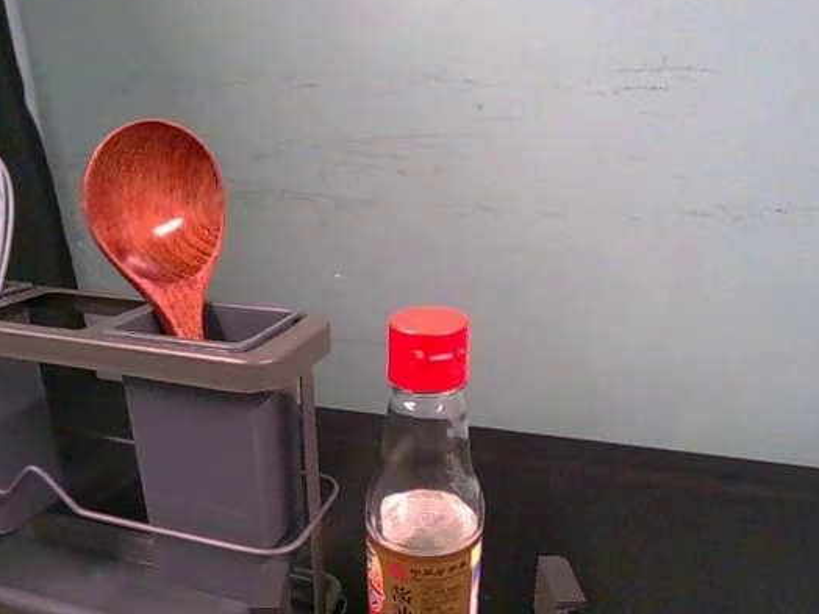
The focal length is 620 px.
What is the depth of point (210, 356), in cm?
21.2
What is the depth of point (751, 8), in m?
0.596
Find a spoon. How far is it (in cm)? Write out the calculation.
Position in the image: (155, 202)
Opposite edges: (153, 121), (153, 308)
Size in pixels = 308 - 121 = 187 px
True size ≈ 7.5 cm
Distance = focal length * true size / size in pixels = 620 * 7.5 / 187 = 24.9 cm
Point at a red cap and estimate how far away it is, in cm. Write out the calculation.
Position in the image: (429, 336)
Opposite edges: (388, 350), (468, 350)
Size in pixels = 468 - 388 = 80 px
True size ≈ 2.7 cm
Distance = focal length * true size / size in pixels = 620 * 2.7 / 80 = 20.9 cm
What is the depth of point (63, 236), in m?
0.901
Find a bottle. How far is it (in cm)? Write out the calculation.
Position in the image: (425, 496)
Opposite edges: (366, 503), (483, 503)
Size in pixels = 483 - 366 = 117 px
True size ≈ 4.5 cm
Distance = focal length * true size / size in pixels = 620 * 4.5 / 117 = 23.8 cm
